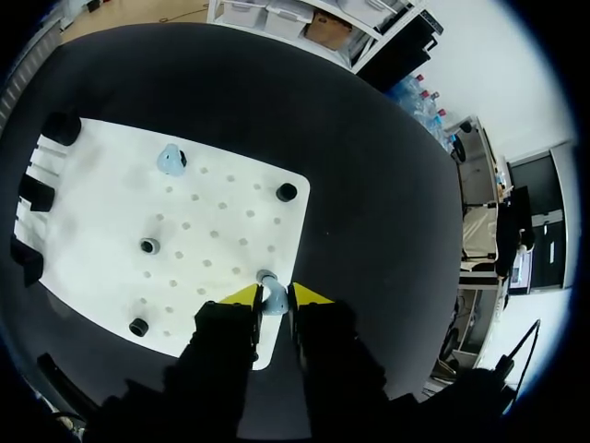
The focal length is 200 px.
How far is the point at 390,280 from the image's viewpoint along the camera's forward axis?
17.6cm

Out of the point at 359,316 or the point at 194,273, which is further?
the point at 359,316

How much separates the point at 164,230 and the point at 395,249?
0.212 meters

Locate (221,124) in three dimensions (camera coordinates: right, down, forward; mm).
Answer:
(-49, -73, 138)

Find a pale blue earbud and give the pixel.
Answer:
(272, 292)

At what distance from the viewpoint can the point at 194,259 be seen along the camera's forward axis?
0.116m

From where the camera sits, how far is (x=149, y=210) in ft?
0.356

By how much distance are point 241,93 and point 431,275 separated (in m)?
0.323

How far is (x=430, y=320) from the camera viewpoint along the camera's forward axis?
0.205m

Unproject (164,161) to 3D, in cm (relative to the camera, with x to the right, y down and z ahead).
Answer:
(-6.4, -2.9, 8.8)

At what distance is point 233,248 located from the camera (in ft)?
0.410

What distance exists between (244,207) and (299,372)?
5.95 inches

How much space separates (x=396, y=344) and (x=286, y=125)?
28.0 centimetres

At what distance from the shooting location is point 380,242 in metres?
0.176

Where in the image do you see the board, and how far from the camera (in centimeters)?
(220, 231), 12.4 centimeters

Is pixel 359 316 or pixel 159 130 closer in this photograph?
pixel 159 130

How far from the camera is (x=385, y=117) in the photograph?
0.697ft

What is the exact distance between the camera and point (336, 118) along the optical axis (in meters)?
0.178
